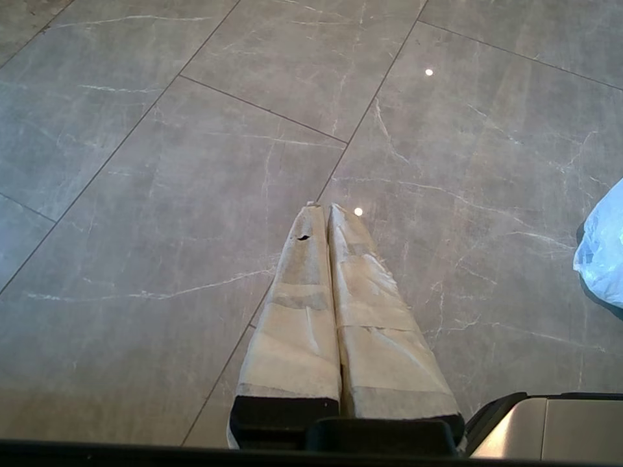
line length the surface at (x=222, y=403) to the surface at (x=60, y=161):
58 centimetres
camera depth of the surface at (x=261, y=245):
76 centimetres
depth reading for the surface at (x=456, y=240):
79 centimetres
the surface at (x=261, y=245) ↔ the surface at (x=148, y=246) distance:
20 centimetres
the surface at (x=268, y=31) distance from viewpoint:
100 centimetres
